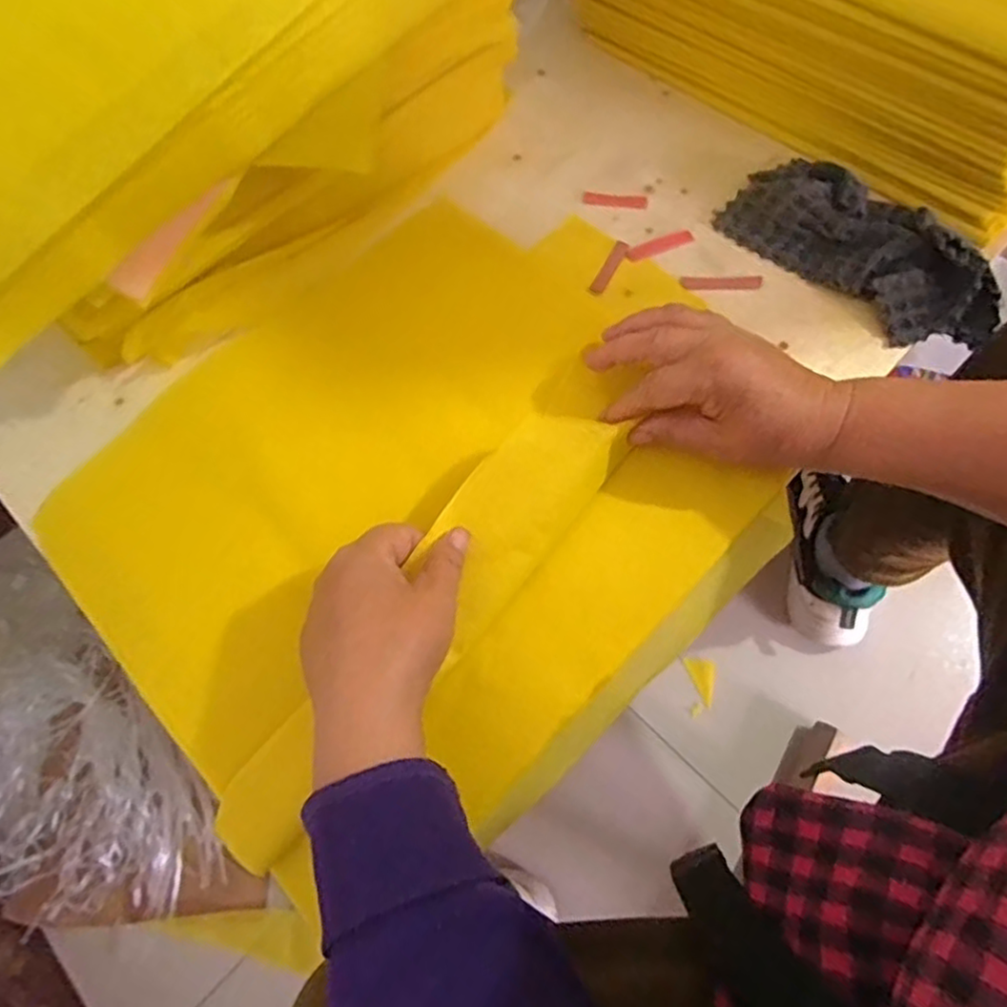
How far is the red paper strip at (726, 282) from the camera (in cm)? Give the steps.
Endpoints: (680, 284), (763, 283)
Actual span ≈ 5.7 cm
Span in pixels = √((763 − 680)² + (284 − 283)²) = 83 px
Focal length ≈ 660 px
Depth = focal length × actual span ÷ span in pixels = 660 × 5.7 ÷ 83 = 45.3 cm
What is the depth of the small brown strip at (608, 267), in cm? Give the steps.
Endpoints: (624, 242), (593, 294)
Actual span ≈ 4.3 cm
Span in pixels = √((624 − 593)² + (294 − 242)²) = 61 px
Depth = focal length × actual span ÷ span in pixels = 660 × 4.3 ÷ 61 = 46.5 cm
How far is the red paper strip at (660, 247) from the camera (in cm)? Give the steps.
Endpoints: (627, 256), (692, 235)
Actual span ≈ 4.9 cm
Span in pixels = √((692 − 627)² + (256 − 235)²) = 68 px
Depth = focal length × actual span ÷ span in pixels = 660 × 4.9 ÷ 68 = 47.6 cm
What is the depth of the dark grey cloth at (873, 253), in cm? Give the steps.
Endpoints: (750, 174), (992, 333)
Actual span ≈ 19.4 cm
Span in pixels = √((992 − 750)² + (333 − 174)²) = 290 px
Depth = focal length × actual span ÷ span in pixels = 660 × 19.4 ÷ 290 = 44.2 cm
